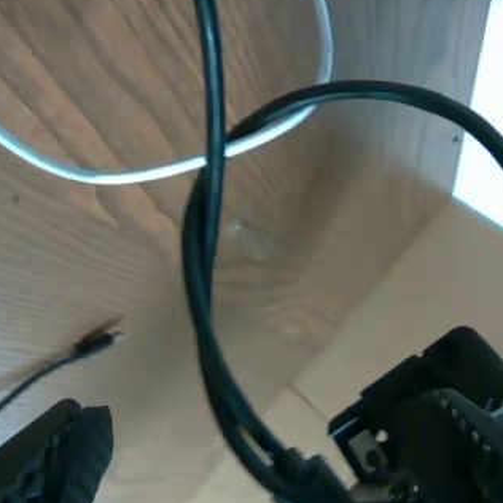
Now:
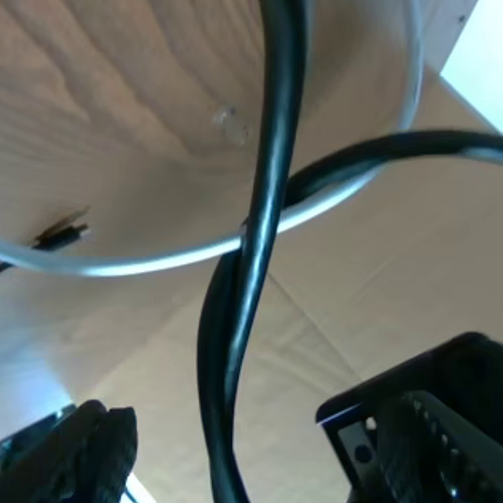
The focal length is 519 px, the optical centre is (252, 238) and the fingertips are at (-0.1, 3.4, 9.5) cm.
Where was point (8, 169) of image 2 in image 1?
[50, 270]
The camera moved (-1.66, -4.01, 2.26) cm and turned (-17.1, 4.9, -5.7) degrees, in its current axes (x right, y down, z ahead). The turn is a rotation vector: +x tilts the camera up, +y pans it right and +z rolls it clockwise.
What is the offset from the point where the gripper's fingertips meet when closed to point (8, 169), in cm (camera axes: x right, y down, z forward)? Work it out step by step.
Same point in image 1: (50, 270)
Lens distortion: small
With the camera's turn undone = (50, 270) rotated by (17.1, -4.9, 5.7) degrees = (-5, 87)
Disparity in y = 87 − 169 = -82 px
Pixels from centre = 87 − 238 = -151 px
Depth = (focal length × move down − pixels from centre × move ahead) / disparity = (519 × (-4.01) − (-151) × 2.26) / (-82) = (-2081.19 − (-341.26)) / (-82) = -1739.93 / (-82) = 21.2 cm
Right of the camera = (x − centre x) × depth / focal length = (8 − 252) × 21.2 / 519 = -10.0 cm
Down from the camera = (y − centre y) × depth / focal length = (169 − 238) × 21.2 / 519 = -2.8 cm
From the fingertips = (right, down, depth) − fingertips = (-10.0, -2.8, 21.2) − (-0.1, 3.4, 9.5) = (-9.9, -6.2, 11.7) cm
Would the fingertips close on that exact spot? no
